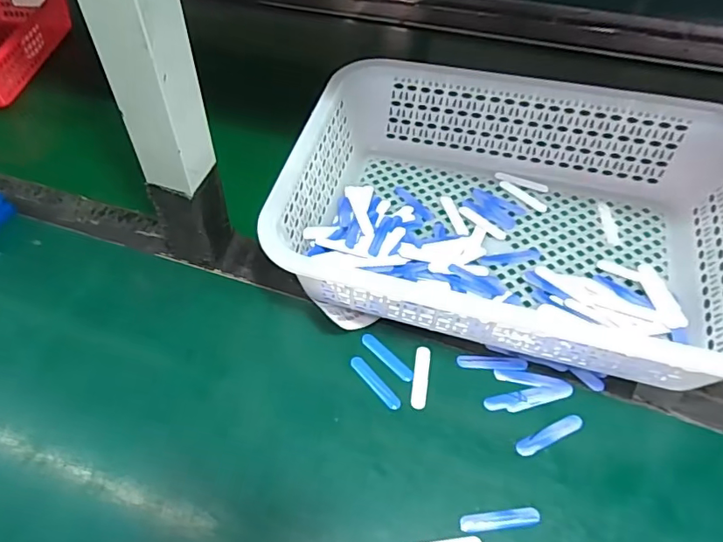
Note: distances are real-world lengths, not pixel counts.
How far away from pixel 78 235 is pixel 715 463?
1.777 ft

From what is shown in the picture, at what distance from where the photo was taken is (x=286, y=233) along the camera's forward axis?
1.329 feet

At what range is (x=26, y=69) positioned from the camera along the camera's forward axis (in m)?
0.621

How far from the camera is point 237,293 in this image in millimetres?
439

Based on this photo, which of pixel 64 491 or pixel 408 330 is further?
pixel 408 330

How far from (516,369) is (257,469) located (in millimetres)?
208

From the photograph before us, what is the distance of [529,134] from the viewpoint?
52.3 centimetres

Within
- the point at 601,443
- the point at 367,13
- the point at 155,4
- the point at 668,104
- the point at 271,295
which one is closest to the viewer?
the point at 155,4

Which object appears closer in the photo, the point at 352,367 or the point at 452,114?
the point at 352,367

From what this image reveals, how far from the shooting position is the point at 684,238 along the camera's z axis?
490 mm

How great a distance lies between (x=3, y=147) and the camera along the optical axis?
623 mm

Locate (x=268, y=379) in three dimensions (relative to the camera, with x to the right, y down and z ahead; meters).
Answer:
(-0.073, 0.085, 0.393)

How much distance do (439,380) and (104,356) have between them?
0.880 feet

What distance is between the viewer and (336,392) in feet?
1.279

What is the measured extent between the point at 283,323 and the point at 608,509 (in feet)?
0.852

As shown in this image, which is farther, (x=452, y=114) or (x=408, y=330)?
(x=452, y=114)

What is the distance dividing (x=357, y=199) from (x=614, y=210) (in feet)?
0.773

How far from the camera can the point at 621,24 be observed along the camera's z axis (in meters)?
0.698

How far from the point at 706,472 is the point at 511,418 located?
0.127m

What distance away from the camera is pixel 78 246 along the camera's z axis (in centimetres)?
46.5

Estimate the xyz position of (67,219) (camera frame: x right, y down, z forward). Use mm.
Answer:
(-289, -50, 482)

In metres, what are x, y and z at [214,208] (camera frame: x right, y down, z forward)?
(-0.122, -0.050, 0.419)

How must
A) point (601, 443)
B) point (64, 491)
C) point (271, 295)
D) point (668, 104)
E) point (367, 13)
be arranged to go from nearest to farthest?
point (64, 491) < point (601, 443) < point (271, 295) < point (668, 104) < point (367, 13)
